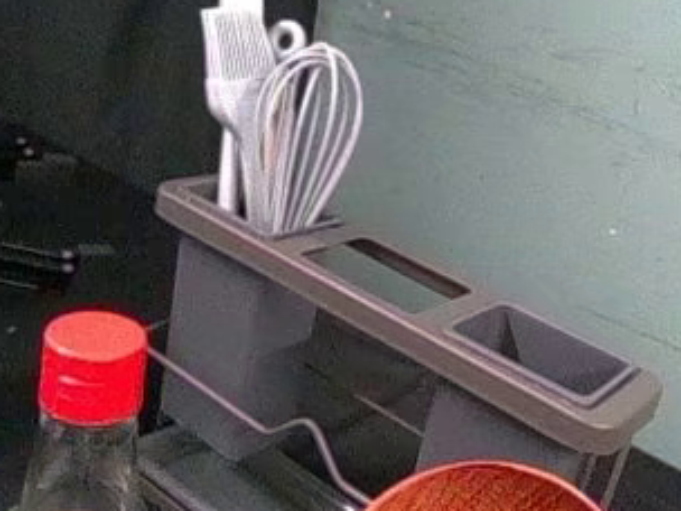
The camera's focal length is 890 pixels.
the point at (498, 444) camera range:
322 mm
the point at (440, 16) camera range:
934 mm
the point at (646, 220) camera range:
844 mm
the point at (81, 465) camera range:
270 mm
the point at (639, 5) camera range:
801 mm
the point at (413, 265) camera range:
388 mm
